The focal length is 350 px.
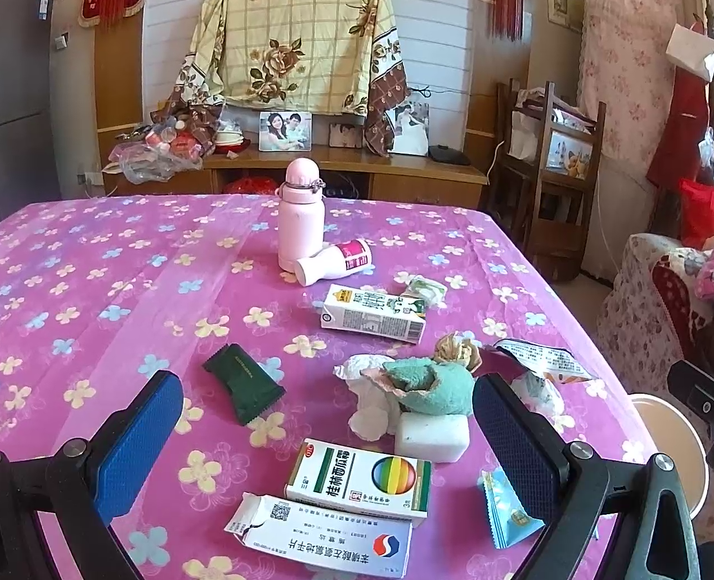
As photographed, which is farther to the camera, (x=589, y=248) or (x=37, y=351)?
(x=589, y=248)

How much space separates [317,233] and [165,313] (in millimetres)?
241

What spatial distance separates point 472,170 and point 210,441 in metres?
1.62

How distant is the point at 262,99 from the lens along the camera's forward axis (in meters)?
1.43

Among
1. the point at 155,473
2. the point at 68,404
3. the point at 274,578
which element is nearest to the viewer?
the point at 274,578

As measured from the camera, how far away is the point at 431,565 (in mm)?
190

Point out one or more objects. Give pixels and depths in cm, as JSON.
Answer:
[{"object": "soft green cloth", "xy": [431, 387], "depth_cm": 23.3}, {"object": "table", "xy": [52, 263], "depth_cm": 47.0}, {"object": "dark green packet", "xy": [246, 384], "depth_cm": 29.5}, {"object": "white carton", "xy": [327, 536], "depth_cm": 19.2}, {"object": "milk carton", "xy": [372, 314], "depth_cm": 38.9}, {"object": "small fallen white bottle", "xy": [333, 263], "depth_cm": 48.7}]

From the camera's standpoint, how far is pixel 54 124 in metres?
1.34

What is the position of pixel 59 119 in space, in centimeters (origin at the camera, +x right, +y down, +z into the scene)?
(-180.1, -105.2, 133.9)

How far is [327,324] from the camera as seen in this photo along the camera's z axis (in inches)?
15.89

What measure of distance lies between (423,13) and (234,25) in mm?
934

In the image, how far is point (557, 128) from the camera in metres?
1.23

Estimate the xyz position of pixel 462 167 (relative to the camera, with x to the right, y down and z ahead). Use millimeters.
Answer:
(527, -595, 1575)

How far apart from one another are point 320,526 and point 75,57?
2409mm

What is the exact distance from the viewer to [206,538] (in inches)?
7.43

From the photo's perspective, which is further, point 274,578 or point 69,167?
point 69,167

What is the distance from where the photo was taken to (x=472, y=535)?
0.21 meters

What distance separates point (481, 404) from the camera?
0.362 ft
